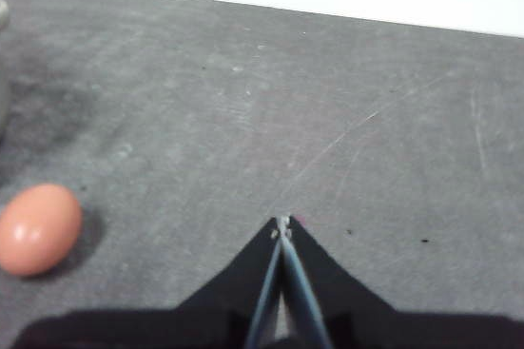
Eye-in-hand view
(1) Guess how far the egg is from the lens. Answer in a sentence.
Solution: The camera is separated from the egg by 238 mm.
(2) Tell me how wide the egg is. Answer in a sentence.
Solution: The span of the egg from edge to edge is 45 mm.
